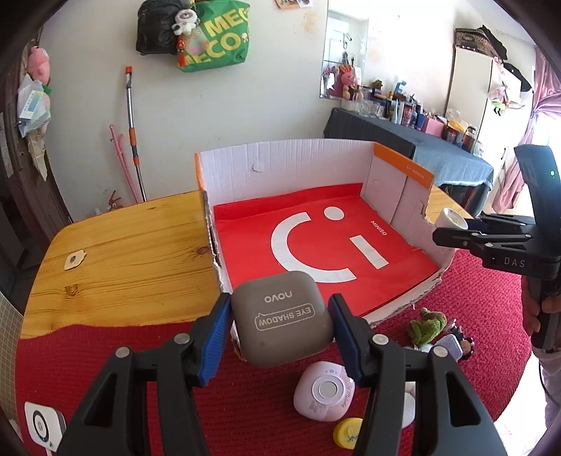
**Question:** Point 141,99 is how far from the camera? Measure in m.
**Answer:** Around 0.752 metres.

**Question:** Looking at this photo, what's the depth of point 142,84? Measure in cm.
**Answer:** Around 69.6 centimetres.

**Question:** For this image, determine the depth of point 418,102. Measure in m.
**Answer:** Around 1.038 metres.

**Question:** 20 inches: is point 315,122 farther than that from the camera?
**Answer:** Yes.

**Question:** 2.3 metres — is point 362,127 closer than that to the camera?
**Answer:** Yes.

